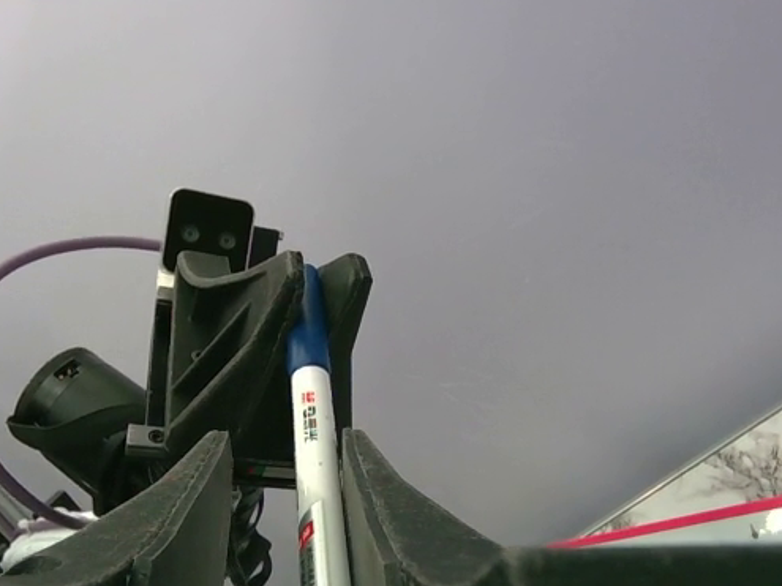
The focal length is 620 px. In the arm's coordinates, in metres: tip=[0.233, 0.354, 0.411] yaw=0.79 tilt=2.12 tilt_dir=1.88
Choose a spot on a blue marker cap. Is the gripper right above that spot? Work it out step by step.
Blue marker cap: pixel (308, 338)
Going straight down, the gripper lands at: (291, 451)
Offset right in the image ≈ 0.018 m
Offset up in the image ≈ 0.027 m
Image right, in the arm's axes = (cos(yaw), sin(yaw)) = (cos(0.79), sin(0.79)) = (0.704, 0.710)
Image up, in the arm's axes = (-sin(yaw), cos(yaw)) = (-0.710, 0.704)
Move = offset right × image right + offset up × image up = 0.018 × (0.704, 0.710) + 0.027 × (-0.710, 0.704) = (-0.006, 0.032) m
Goal = tip + move = (0.233, 0.354) + (-0.006, 0.032) = (0.227, 0.386) m
Length of the move = √((-0.006)² + 0.032²) = 0.033 m
Lined up (within 0.02 m)? 0.033 ≥ 0.02, so no
